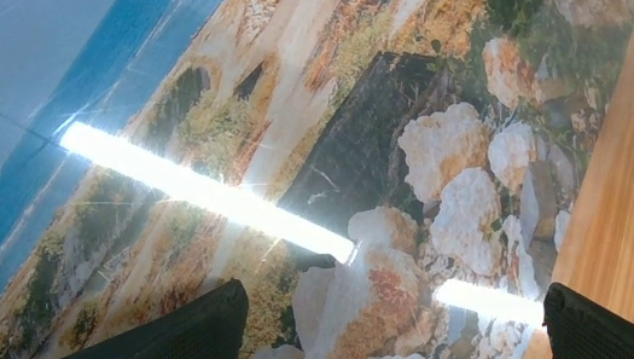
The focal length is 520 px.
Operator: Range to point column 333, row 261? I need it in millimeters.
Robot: 173 millimeters
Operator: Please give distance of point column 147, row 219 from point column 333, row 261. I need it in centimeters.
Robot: 6.0 centimeters
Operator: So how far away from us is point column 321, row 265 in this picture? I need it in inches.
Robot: 6.7 inches
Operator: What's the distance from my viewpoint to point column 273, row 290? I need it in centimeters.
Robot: 16.2 centimeters
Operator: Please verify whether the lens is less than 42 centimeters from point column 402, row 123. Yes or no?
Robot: yes
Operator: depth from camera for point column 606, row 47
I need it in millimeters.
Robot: 265 millimeters
